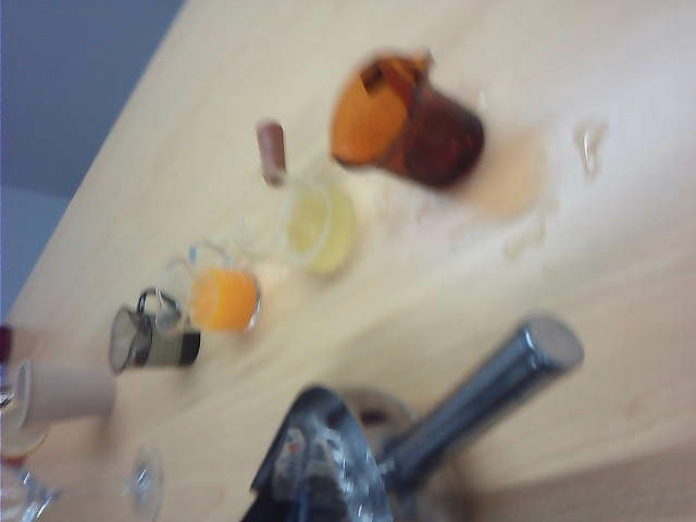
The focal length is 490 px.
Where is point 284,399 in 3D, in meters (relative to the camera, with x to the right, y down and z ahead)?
(-0.049, 0.098, 0.347)

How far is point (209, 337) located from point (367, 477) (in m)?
0.282

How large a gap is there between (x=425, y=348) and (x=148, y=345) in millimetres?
268

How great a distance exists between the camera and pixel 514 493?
21.5cm

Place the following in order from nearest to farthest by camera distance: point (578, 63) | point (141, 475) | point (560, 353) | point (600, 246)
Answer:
1. point (560, 353)
2. point (600, 246)
3. point (578, 63)
4. point (141, 475)

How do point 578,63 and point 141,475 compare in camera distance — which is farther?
point 141,475

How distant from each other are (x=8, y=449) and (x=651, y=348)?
605mm

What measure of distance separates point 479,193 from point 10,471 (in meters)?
0.441

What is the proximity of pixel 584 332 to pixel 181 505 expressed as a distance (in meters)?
0.387

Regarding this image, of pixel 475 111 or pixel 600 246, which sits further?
pixel 475 111

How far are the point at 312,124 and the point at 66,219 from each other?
2.358 feet

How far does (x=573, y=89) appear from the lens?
0.228 metres

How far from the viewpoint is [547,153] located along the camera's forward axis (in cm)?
23.2

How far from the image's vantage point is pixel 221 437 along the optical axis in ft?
1.324

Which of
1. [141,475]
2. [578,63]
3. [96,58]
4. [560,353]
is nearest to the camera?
[560,353]

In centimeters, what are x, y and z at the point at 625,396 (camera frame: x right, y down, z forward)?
(10.3, 5.2, 18.9)

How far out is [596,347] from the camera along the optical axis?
0.200 metres

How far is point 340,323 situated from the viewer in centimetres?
31.6

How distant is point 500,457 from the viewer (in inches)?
8.75

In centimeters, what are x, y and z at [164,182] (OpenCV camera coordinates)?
(-22.1, -9.0, 58.0)

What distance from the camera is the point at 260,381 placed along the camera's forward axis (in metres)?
0.374

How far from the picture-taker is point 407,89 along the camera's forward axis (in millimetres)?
257
